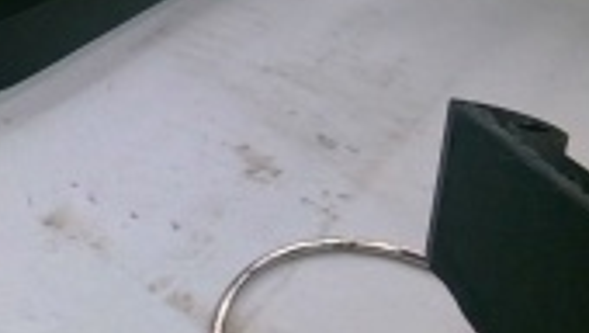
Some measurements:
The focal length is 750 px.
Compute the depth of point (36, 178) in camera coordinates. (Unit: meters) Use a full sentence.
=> Looking through the camera, point (36, 178) is about 0.251 meters away.
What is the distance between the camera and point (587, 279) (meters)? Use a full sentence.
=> From the lens, point (587, 279) is about 0.086 meters away.
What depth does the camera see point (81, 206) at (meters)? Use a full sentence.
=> The camera is separated from point (81, 206) by 0.244 meters.
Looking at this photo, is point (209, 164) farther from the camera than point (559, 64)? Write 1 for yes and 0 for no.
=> 0
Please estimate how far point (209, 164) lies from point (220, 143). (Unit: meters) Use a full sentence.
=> Measured in 3D, the distance from point (209, 164) to point (220, 143) is 0.013 meters.
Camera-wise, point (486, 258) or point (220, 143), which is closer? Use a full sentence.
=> Looking at point (486, 258) and point (220, 143), what sits nearer the lens is point (486, 258).
